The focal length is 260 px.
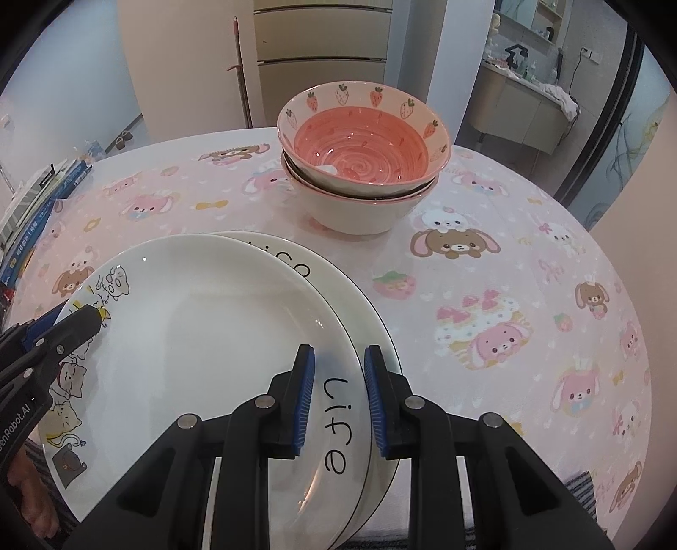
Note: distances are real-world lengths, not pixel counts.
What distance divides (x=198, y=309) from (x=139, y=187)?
0.828ft

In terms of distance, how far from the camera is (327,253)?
204 millimetres

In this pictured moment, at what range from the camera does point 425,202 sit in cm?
24.8

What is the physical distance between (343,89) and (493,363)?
0.249 metres

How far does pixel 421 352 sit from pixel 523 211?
248 mm

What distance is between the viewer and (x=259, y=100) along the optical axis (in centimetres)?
104.2

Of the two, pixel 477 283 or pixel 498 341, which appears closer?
pixel 498 341

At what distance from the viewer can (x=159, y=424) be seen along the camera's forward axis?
12.1 centimetres

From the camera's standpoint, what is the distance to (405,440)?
65 millimetres

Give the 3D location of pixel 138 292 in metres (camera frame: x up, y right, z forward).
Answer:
(-0.005, -0.136, 0.139)

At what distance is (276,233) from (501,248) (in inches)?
8.50

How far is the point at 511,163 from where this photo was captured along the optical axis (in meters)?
1.714

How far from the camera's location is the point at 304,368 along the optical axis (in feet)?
0.324

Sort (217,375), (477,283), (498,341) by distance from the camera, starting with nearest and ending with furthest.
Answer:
(217,375), (498,341), (477,283)

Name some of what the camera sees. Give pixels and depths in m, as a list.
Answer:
- stacked bowls [364, 169]: 0.202 m

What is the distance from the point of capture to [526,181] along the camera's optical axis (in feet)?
1.010

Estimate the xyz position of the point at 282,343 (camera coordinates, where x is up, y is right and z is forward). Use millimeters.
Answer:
(-33, -32, 143)

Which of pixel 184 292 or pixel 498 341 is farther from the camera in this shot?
pixel 498 341
